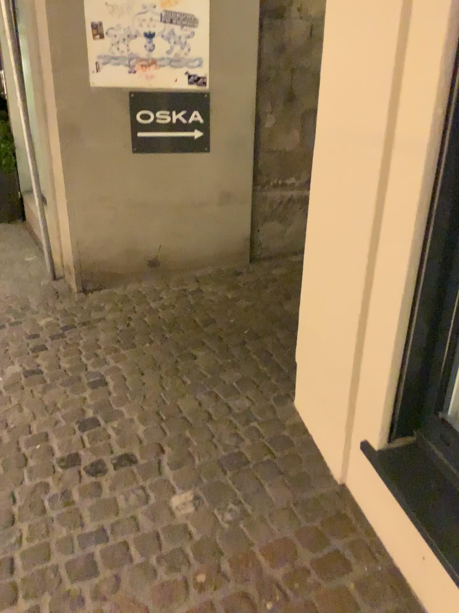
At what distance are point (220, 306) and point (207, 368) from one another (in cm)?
81

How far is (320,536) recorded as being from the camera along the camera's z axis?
63.5 inches

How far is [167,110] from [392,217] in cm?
252

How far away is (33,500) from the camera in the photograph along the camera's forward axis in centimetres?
177

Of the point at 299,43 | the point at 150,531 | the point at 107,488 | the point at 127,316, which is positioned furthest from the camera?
the point at 299,43

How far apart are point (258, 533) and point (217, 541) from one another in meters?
0.13

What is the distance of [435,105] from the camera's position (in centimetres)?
118

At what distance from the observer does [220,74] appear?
3.50 m

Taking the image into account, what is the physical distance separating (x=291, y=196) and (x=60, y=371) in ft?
7.60

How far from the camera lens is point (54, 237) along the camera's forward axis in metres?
4.05

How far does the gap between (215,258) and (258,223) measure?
46 centimetres

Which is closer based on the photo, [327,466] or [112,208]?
[327,466]

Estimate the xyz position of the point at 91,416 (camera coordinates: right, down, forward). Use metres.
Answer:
(-0.61, 0.52, 2.25)

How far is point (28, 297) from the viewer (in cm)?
377

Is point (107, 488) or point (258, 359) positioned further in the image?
point (258, 359)

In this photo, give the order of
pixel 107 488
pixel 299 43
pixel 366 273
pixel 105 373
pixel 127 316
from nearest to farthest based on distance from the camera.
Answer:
1. pixel 366 273
2. pixel 107 488
3. pixel 105 373
4. pixel 127 316
5. pixel 299 43

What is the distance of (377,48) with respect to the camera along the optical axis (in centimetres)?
135

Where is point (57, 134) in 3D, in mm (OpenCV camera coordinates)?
(-1209, -1169, 3557)

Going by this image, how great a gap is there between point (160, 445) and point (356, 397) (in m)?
0.85

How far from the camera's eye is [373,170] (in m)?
1.42

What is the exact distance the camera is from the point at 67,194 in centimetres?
352

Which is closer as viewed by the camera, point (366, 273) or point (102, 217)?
point (366, 273)

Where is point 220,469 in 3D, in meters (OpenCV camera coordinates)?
(-0.03, 0.64, 1.91)
